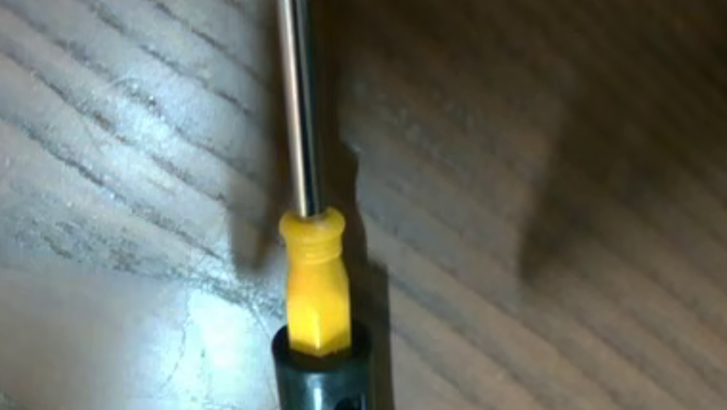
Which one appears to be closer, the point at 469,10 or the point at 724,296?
the point at 469,10

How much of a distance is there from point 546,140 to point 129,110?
68mm

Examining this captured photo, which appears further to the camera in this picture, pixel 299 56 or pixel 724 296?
pixel 724 296

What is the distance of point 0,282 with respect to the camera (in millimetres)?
113

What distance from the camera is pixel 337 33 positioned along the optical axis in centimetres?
9.7

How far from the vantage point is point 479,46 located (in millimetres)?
99

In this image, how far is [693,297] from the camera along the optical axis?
0.385ft

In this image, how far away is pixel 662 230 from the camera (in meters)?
0.11

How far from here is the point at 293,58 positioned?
95 millimetres

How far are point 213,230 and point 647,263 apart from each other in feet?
0.26

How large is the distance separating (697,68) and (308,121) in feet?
0.20

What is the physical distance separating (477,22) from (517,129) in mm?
19

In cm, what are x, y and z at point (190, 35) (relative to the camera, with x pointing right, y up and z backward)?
(-2.7, 2.6, -9.7)

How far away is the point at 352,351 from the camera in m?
0.10

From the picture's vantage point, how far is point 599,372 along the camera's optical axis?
0.406ft

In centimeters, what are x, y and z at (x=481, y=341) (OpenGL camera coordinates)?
(2.3, -2.7, -12.0)

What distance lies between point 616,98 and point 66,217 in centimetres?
9.5

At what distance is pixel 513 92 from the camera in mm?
102

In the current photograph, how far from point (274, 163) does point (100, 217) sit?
0.108 feet

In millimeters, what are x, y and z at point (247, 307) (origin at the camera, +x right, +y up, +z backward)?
(-22, -19, -116)
